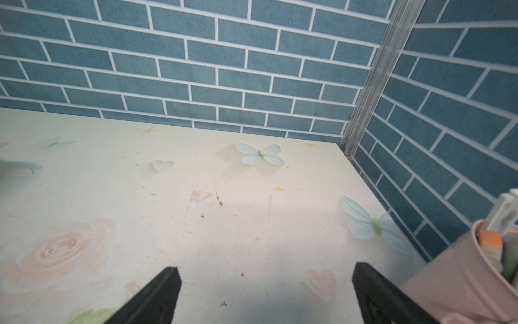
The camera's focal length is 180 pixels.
lateral offset of the pink case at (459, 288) from the gripper fingers, in cm? Right by 13.9cm.
What is the distance between the camera and the pink case, in cm? Roughly 12.7cm.
